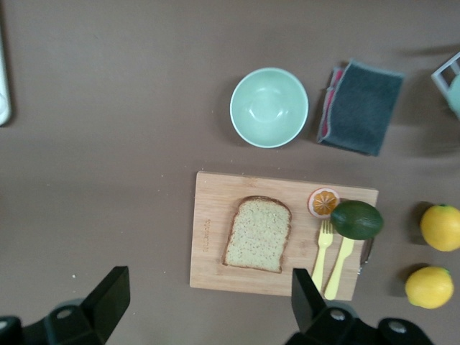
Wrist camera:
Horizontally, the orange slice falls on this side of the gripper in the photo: right
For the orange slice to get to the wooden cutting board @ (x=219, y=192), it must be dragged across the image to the left.
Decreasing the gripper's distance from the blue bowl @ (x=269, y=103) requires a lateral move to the right.
